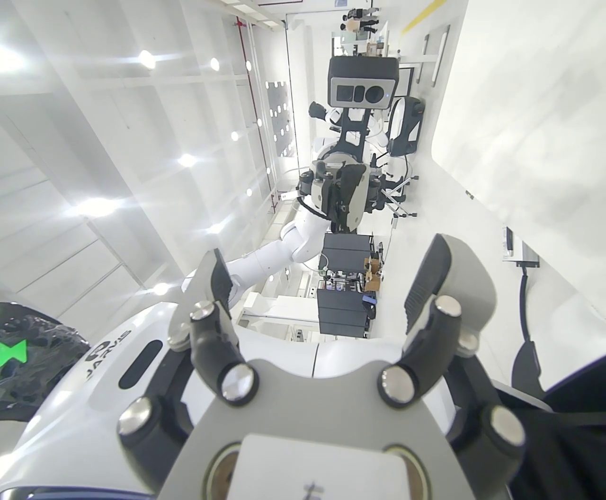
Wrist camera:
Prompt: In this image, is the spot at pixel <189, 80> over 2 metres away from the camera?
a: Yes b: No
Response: a: Yes

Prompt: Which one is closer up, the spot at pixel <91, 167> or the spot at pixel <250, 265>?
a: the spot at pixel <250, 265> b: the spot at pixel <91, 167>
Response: a: the spot at pixel <250, 265>

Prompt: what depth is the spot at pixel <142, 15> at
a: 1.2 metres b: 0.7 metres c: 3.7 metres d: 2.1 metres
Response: c: 3.7 metres

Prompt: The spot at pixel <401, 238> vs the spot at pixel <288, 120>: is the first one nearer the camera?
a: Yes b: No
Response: a: Yes

